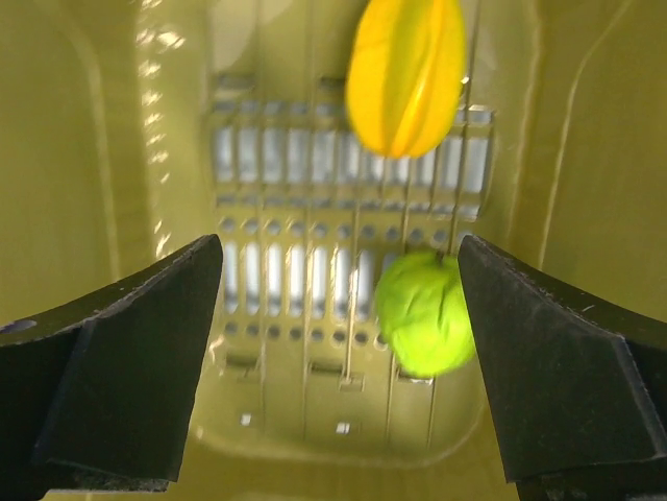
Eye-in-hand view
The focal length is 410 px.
(1) From the viewpoint of this shot, is the surface at [139, 301] under 7.4 in away?
Solution: yep
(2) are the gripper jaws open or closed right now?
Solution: they're open, with a wide gap between them.
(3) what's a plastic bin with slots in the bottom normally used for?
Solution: it's normally used for holding or carrying things, with the slots letting air and water through.
(4) Camera-to-point at [406, 73] range? Reply in plain English.
Solution: Measured from the camera, the point at [406, 73] is 7.8 in away.
(5) the depth at the green fruit at [426, 311]? Reply in plain English.
Solution: The estimated depth of the green fruit at [426, 311] from the camera is 8.8 in.
(6) What is the distance between the camera and the surface at [383, 402]? Reply in plain English.
Solution: From where the picture was taken, the surface at [383, 402] is about 11.5 in away.
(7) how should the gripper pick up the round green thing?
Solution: close the jaws gently around its sides so it doesn't roll away or get squashed.
